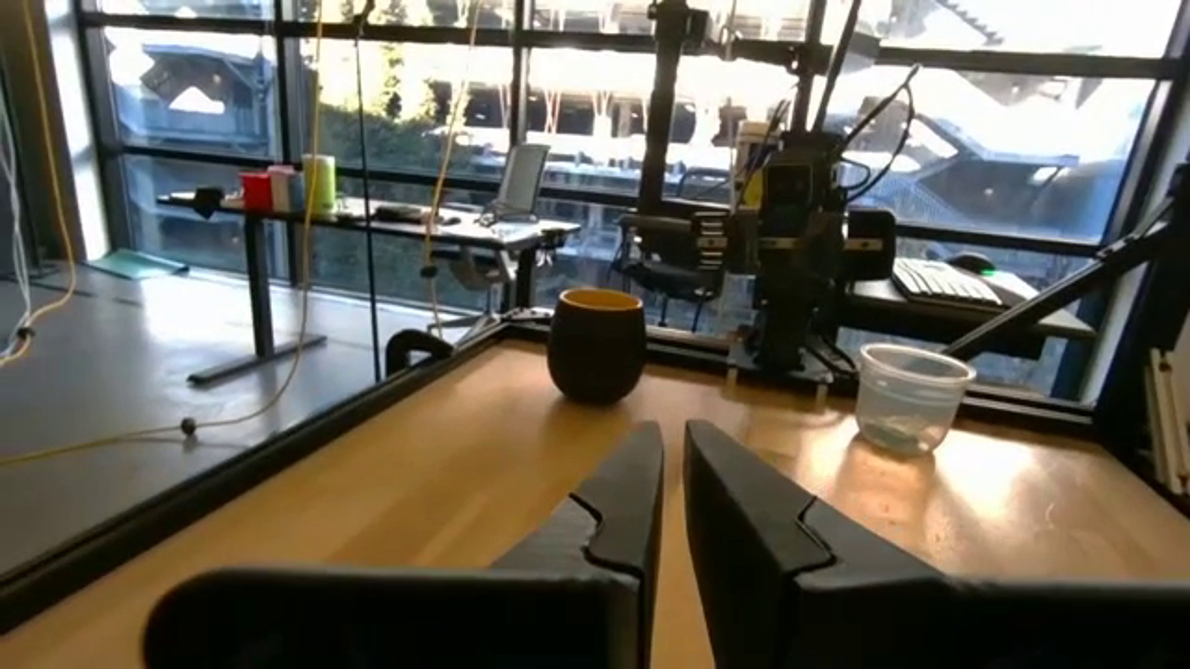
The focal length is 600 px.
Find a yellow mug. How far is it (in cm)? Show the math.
Position in the image: (595, 344)
Opposite edges: (596, 288), (596, 404)
Size in the image = 404 - 288 = 116 px
Real size ~ 12.6 cm
Depth = focal length * real size / size in the image = 600 * 12.6 / 116 = 65.2 cm
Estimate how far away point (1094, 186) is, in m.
2.927
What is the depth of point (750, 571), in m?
0.069
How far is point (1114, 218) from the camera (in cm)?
293.6
